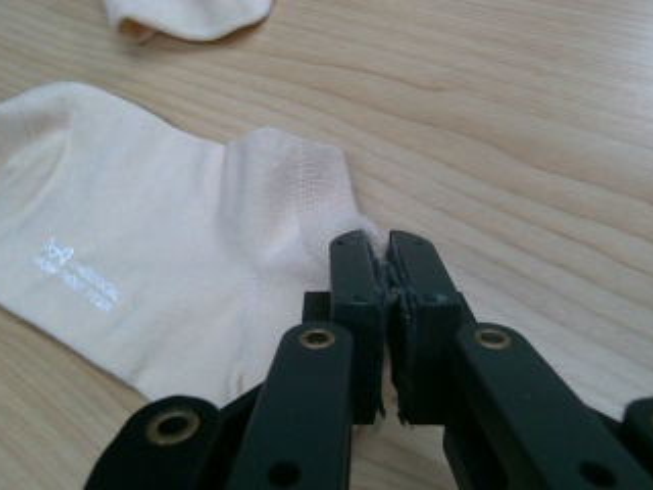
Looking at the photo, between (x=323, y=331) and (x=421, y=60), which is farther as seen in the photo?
(x=421, y=60)

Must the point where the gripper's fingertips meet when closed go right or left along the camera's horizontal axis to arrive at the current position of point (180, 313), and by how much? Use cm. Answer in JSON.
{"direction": "left", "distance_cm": 5.1}

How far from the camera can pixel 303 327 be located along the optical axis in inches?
2.92

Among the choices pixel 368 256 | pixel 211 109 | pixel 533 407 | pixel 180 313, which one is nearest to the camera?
pixel 533 407

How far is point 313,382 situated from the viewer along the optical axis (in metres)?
0.062

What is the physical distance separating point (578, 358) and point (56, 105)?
197 mm

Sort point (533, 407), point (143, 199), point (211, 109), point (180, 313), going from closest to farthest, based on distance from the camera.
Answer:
1. point (533, 407)
2. point (180, 313)
3. point (143, 199)
4. point (211, 109)

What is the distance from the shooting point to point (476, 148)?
0.142 m

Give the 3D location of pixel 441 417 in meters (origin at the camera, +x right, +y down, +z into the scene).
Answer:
(0.021, 0.031, 0.078)

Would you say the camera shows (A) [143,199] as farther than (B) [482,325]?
Yes

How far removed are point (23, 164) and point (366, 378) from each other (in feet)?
0.537

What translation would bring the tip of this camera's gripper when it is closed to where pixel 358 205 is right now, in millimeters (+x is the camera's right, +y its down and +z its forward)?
(-3, -21, 24)

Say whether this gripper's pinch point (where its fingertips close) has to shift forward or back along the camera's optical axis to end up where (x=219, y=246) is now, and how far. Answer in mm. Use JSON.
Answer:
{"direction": "forward", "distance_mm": 19}

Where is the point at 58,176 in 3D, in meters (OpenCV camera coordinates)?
(-0.099, -0.025, 0.166)

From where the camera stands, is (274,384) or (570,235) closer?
(274,384)

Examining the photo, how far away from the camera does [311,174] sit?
13.0cm

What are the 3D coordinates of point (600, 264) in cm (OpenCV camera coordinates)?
(7.5, 0.5, 11.8)

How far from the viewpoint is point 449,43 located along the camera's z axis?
16.5cm

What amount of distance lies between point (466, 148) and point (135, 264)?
0.110 metres

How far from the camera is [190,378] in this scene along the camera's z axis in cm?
10.7

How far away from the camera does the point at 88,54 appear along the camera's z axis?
20.5 centimetres

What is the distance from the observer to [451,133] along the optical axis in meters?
0.146

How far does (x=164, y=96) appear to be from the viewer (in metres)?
0.182

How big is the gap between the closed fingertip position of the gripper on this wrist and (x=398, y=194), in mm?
38

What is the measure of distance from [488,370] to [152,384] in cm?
8.1

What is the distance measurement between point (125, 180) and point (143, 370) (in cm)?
7.6

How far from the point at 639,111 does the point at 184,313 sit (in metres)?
0.151
